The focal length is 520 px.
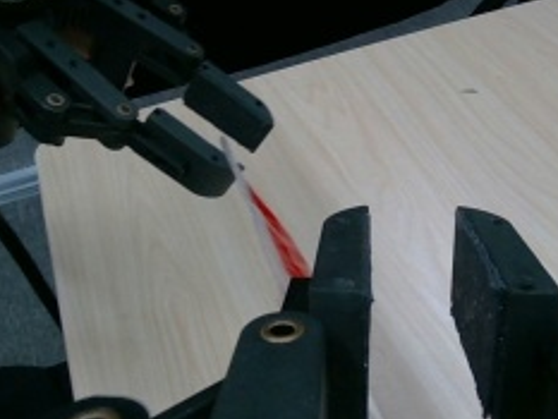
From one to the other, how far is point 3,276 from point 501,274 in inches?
49.70

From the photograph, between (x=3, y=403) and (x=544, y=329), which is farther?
(x=3, y=403)

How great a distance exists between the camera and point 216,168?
20.8 centimetres

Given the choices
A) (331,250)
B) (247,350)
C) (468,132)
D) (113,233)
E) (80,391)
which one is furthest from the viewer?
(468,132)

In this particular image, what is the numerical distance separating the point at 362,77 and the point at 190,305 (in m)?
0.276

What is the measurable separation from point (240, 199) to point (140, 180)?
86 mm

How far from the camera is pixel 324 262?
8.4 centimetres

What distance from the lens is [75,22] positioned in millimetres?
233

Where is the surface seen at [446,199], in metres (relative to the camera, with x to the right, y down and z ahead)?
(0.132, -0.008, 0.395)

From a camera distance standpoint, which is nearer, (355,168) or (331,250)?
(331,250)

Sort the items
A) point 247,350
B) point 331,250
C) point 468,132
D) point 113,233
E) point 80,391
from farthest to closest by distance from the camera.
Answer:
point 468,132
point 113,233
point 80,391
point 331,250
point 247,350

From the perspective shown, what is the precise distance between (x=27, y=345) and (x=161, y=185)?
795mm

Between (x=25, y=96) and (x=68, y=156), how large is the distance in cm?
29.0

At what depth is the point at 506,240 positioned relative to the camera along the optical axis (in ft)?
0.281

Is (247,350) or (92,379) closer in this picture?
(247,350)

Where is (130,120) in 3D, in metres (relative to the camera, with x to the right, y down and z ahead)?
(-0.052, -0.032, 0.200)

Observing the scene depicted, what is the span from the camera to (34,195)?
4.349 feet

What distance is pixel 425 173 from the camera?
41.6 centimetres

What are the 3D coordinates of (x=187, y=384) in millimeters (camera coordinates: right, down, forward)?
(-54, 107, 329)

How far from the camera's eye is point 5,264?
1.199 metres

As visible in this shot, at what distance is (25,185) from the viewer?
1328 millimetres

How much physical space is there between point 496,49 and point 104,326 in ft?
1.454

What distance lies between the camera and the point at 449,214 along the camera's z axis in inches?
15.20
